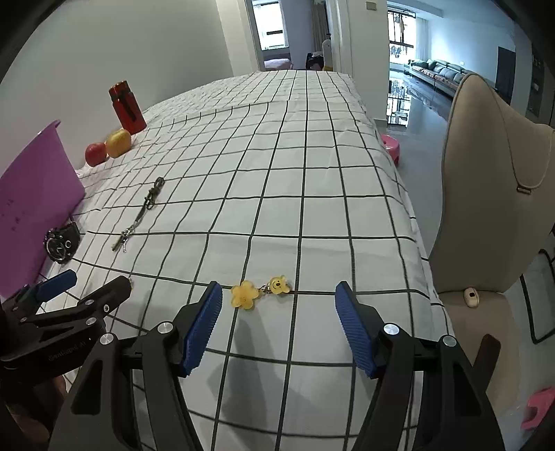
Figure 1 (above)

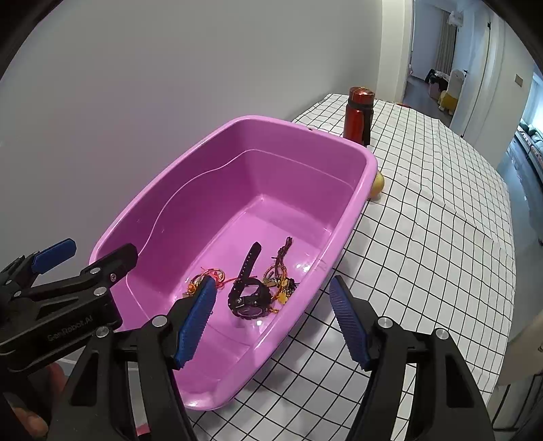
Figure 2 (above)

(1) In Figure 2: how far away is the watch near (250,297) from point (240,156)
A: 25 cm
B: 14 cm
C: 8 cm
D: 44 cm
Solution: A
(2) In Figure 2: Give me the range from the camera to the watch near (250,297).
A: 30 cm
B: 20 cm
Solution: A
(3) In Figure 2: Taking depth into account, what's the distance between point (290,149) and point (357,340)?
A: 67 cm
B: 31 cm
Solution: B
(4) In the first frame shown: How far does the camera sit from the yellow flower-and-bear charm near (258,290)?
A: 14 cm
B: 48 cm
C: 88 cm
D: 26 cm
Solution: A
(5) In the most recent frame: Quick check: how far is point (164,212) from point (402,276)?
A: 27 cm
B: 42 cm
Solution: B
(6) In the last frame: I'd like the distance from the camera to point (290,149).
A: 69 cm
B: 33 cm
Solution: B
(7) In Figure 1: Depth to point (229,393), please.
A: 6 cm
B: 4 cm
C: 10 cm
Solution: C
